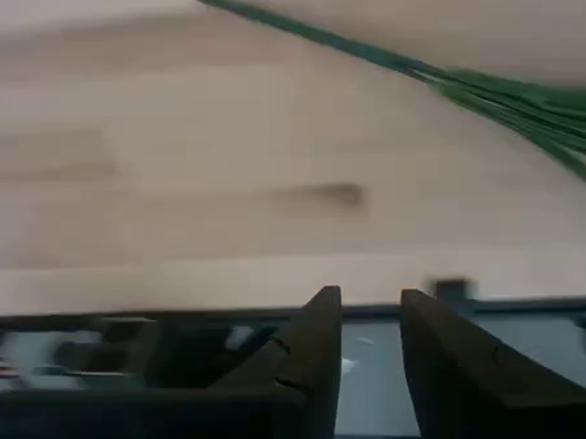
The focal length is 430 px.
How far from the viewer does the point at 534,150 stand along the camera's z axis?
206 millimetres

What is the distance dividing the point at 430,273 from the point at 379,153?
91 millimetres

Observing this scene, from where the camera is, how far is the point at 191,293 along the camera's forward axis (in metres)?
0.302

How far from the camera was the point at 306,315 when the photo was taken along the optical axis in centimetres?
8.4

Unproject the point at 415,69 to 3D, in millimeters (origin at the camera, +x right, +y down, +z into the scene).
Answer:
(56, -68, 190)

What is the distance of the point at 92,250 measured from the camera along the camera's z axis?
0.947 feet

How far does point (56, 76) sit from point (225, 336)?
0.637ft

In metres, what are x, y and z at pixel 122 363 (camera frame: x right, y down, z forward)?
(-0.112, 0.096, 0.289)

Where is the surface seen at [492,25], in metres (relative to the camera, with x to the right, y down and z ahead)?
(0.087, -0.085, 0.177)

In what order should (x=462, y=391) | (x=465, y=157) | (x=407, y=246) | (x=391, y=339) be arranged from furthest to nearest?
(x=391, y=339)
(x=407, y=246)
(x=465, y=157)
(x=462, y=391)

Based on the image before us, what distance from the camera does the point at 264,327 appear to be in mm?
306

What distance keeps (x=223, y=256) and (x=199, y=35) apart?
134 millimetres

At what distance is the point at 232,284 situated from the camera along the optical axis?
293mm

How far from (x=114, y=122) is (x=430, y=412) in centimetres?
21.2

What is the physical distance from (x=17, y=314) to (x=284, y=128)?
0.264 m

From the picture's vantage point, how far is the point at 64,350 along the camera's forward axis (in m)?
0.319

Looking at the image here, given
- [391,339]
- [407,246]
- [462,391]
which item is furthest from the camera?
[391,339]

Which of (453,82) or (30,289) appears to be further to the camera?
(30,289)

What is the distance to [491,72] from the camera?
0.618ft

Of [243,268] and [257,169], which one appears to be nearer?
[257,169]

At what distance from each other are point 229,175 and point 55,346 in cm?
20.7

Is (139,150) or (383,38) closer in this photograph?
(383,38)

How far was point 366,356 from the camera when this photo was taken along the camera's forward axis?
0.307 m
